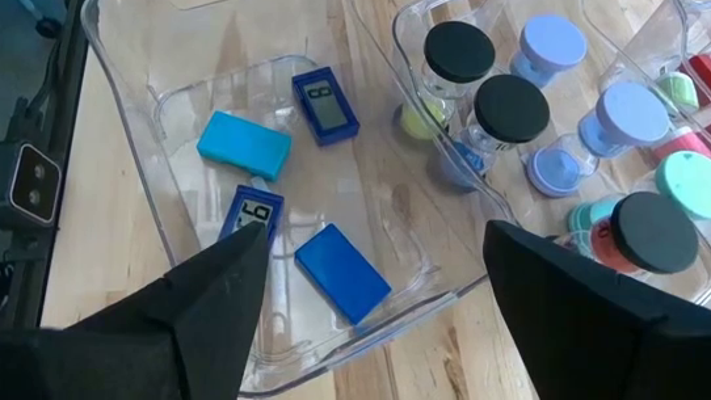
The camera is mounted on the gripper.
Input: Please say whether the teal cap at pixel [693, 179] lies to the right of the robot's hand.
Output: Yes
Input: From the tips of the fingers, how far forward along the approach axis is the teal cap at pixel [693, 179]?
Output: The along-axis distance from the fingertips to the teal cap at pixel [693, 179] works out to 13.8 cm.
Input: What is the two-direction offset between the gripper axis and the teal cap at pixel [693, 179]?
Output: In the gripper's own frame, pointing the fingers straight at the teal cap at pixel [693, 179] calls for a shift of 19.9 cm right and 4.1 cm down.
